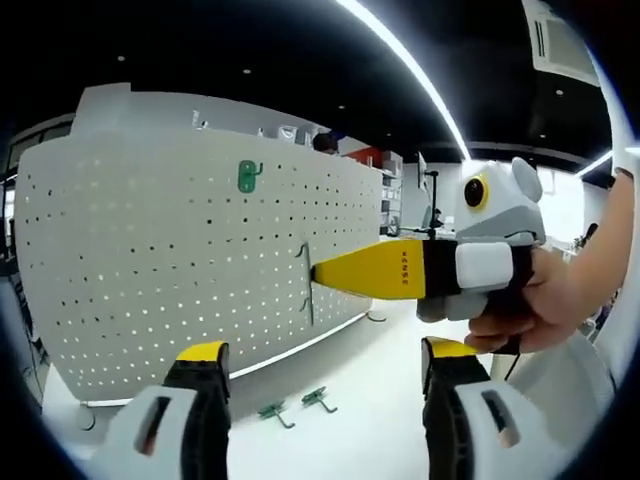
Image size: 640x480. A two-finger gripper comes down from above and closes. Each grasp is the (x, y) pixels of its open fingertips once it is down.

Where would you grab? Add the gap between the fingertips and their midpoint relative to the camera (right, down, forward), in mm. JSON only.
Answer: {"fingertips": [[300, 406], [327, 389]], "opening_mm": 54, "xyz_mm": [-13, 230, 257]}

